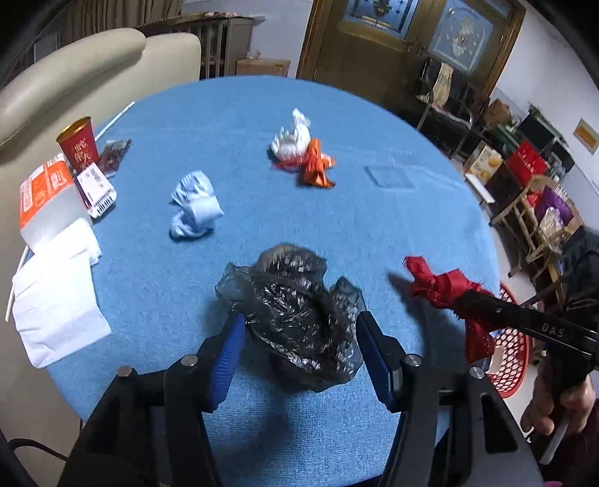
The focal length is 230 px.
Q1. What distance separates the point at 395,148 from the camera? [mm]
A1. Around 396 mm.

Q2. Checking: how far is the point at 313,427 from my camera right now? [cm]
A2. The depth is 14.2 cm.

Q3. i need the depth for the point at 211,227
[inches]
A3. The camera is 8.4 in from the point at 211,227.

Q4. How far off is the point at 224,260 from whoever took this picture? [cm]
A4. Approximately 20.5 cm.

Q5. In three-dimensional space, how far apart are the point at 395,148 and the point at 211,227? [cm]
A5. approx 38.5 cm

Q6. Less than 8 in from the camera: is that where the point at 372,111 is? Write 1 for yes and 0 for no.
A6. 0

